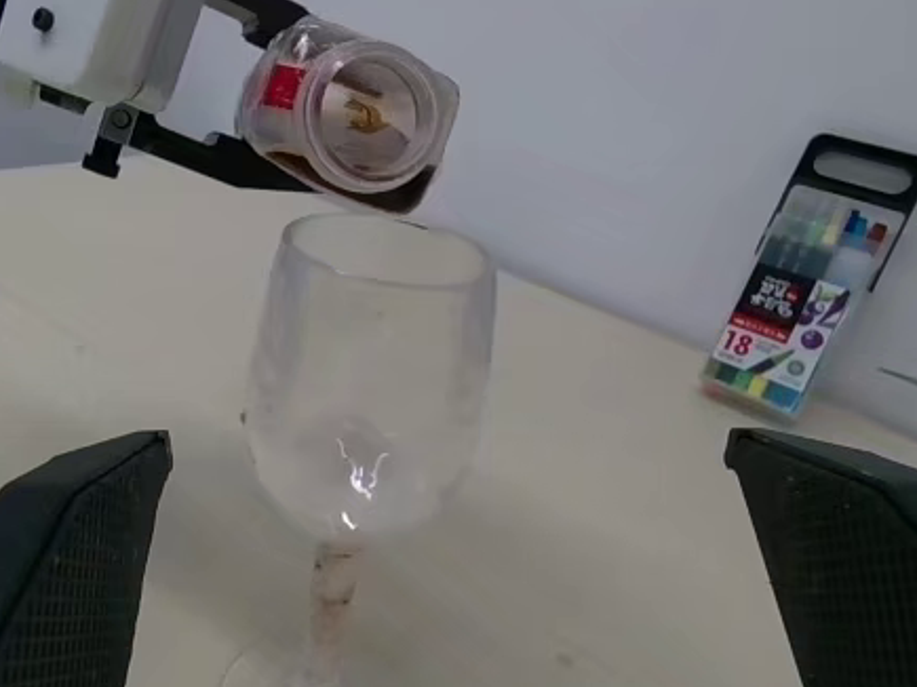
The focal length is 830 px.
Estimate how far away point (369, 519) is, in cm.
22.3
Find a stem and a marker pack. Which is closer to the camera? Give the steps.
Stem: pixel (338, 559), depth ≈ 25.1 cm
Marker pack: pixel (852, 194), depth ≈ 55.2 cm
Comparison: 25.1 < 55.2
Closer to the camera: stem
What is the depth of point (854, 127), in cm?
56.0
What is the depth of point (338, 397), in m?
0.207
